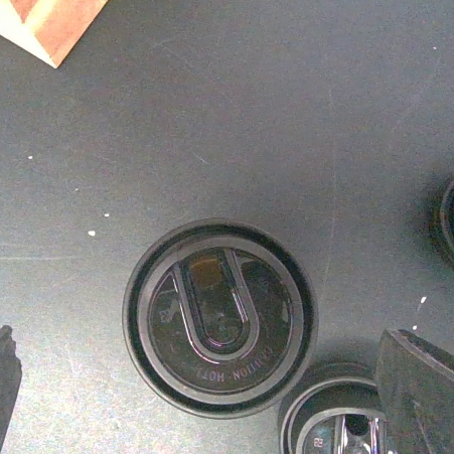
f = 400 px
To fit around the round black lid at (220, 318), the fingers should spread 86 mm.
